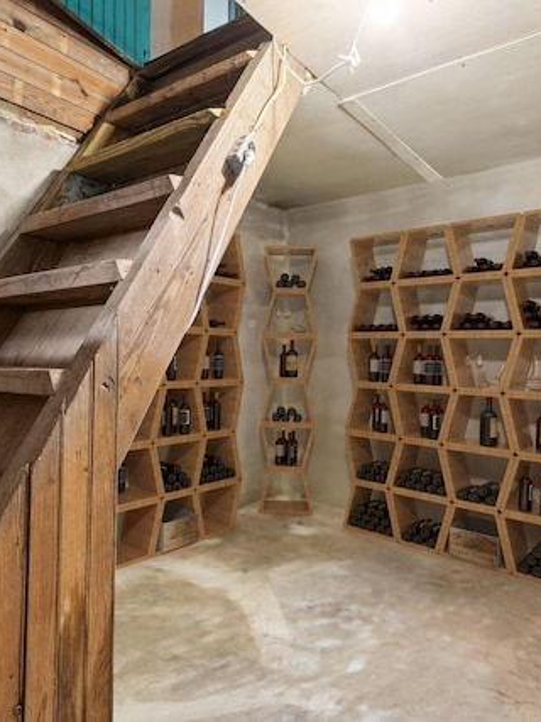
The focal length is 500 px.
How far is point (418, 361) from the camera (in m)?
3.381
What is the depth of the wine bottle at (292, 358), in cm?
392.6
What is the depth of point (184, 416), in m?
3.223
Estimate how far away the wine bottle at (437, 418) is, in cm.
329.3
